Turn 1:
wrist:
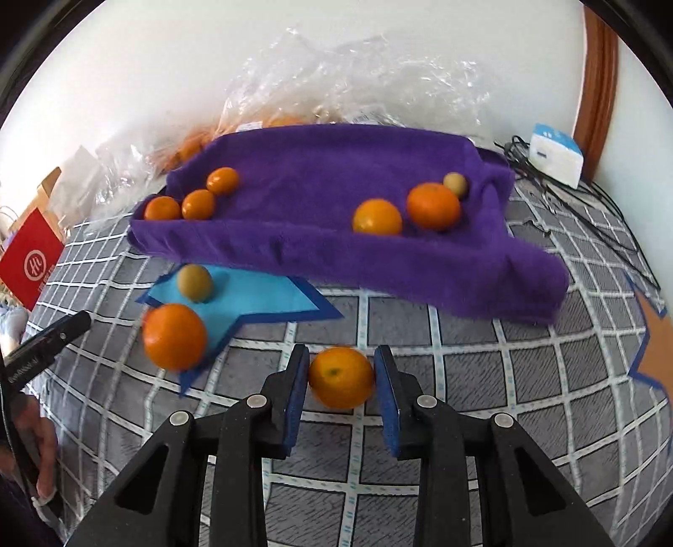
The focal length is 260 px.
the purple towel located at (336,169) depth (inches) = 10.1
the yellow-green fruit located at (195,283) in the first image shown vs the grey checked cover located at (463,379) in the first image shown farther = yellow-green fruit
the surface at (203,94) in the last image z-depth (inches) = 13.7
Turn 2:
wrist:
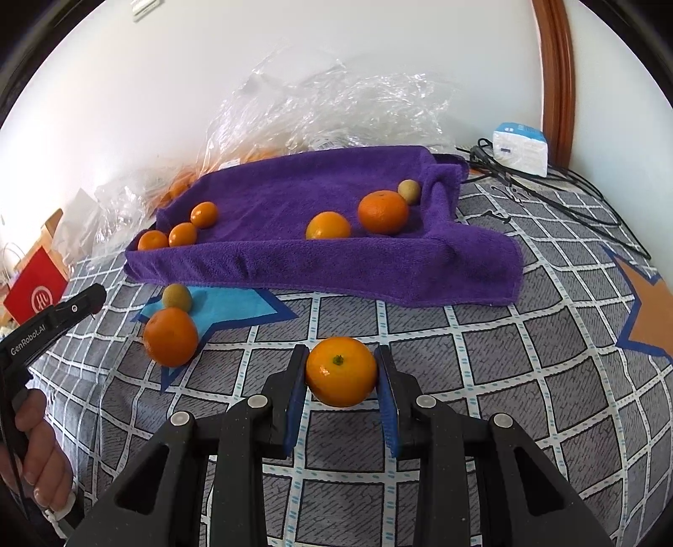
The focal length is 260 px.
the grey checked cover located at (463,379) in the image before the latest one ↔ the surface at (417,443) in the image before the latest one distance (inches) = 2.9
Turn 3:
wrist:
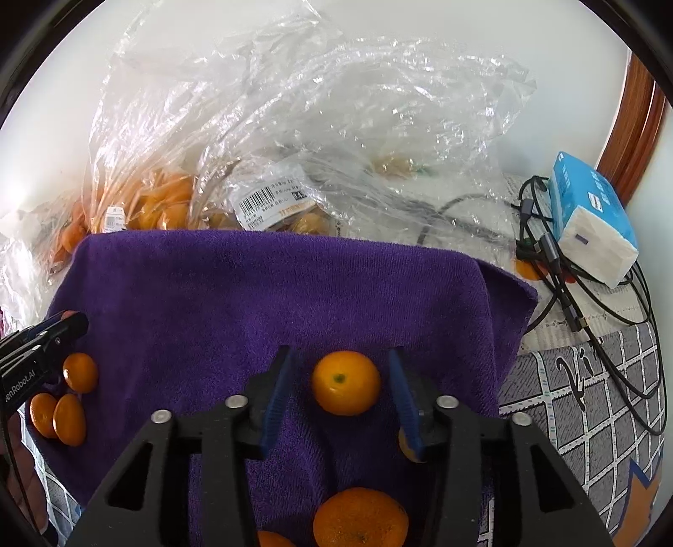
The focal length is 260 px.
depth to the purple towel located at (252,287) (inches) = 6.0
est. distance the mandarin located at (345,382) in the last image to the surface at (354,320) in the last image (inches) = 2.0
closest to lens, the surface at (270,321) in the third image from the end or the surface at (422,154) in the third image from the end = surface at (270,321) in the third image from the end
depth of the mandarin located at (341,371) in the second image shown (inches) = 3.6
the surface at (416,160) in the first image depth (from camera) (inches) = 10.1
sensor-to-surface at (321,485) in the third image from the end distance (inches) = 3.8
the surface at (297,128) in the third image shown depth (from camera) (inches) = 6.6
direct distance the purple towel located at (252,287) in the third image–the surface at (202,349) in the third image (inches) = 2.0
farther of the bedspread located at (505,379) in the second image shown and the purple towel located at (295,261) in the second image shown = purple towel
